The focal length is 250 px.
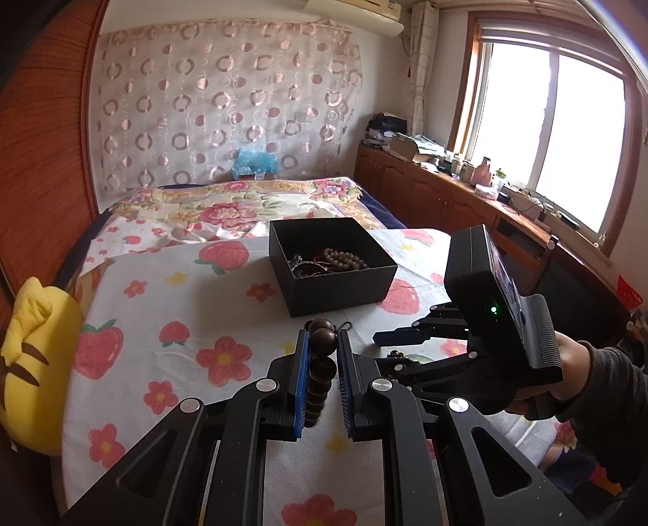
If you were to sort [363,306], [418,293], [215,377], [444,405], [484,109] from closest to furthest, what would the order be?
[444,405] → [215,377] → [363,306] → [418,293] → [484,109]

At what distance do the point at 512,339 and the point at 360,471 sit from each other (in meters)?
0.149

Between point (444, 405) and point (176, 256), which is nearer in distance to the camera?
point (444, 405)

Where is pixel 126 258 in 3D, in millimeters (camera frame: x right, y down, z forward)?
(-313, -26, 303)

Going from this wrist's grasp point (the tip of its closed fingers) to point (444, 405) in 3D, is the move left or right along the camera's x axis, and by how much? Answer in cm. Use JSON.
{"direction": "right", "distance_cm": 3.9}

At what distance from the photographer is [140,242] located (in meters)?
0.735

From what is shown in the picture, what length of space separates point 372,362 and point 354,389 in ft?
0.063

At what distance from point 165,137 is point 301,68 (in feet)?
4.015

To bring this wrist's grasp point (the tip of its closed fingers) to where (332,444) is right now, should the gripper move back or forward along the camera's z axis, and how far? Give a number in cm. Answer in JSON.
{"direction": "forward", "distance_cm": 3.8}

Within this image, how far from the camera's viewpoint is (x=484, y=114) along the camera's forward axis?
1414 millimetres

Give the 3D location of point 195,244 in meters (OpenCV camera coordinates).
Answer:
(-0.204, -0.048, 0.357)

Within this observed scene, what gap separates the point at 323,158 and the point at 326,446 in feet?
7.443

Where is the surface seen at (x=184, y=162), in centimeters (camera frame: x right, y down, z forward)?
(-113.0, -91.7, 165.0)

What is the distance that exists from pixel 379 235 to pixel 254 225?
61.4 centimetres

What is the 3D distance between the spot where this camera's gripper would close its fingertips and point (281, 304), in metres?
0.165

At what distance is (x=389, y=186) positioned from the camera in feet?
6.311

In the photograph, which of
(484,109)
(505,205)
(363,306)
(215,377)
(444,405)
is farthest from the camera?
(484,109)

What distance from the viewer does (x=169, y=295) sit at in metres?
0.267

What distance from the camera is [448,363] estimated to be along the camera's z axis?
163 millimetres

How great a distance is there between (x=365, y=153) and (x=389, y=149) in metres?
0.317

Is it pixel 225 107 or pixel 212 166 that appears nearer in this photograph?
pixel 225 107

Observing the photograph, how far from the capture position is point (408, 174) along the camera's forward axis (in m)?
1.693

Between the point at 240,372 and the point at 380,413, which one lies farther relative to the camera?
the point at 240,372

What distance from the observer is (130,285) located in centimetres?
26.3

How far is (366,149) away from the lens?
6.838 ft

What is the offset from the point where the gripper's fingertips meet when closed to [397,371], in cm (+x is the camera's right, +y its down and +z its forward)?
(6.1, 4.5, 6.0)

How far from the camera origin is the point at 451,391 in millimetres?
143
